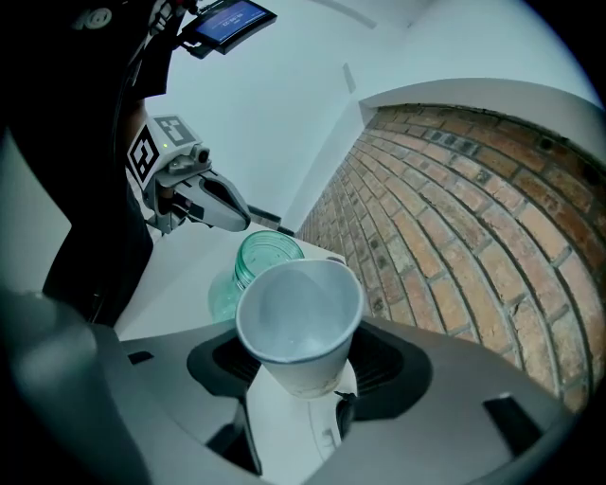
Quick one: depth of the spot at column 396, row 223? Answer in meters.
The depth is 0.399m.
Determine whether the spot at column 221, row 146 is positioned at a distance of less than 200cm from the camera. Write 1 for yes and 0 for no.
1
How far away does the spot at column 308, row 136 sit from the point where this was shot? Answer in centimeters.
The camera is 101.6cm from the spot at column 308, row 136.
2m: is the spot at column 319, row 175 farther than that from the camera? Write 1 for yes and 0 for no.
0
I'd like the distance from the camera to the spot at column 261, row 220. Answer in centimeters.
160.5cm, roughly.
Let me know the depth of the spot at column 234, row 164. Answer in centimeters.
The camera is 118.6cm from the spot at column 234, row 164.
